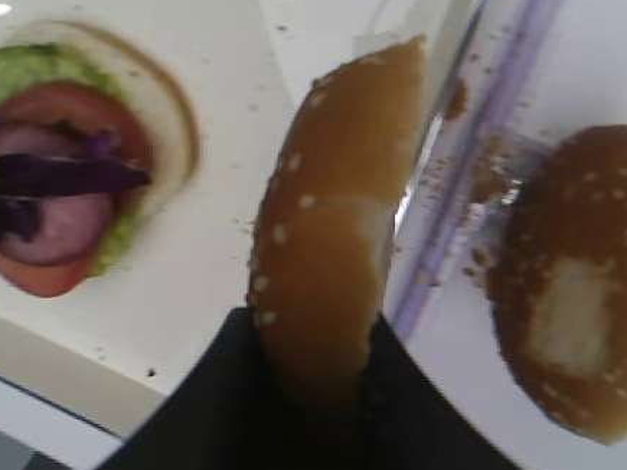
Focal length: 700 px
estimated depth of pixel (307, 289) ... 101 millimetres.
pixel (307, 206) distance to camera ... 100 millimetres.
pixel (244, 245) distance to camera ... 285 millimetres.
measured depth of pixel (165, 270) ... 299 millimetres.
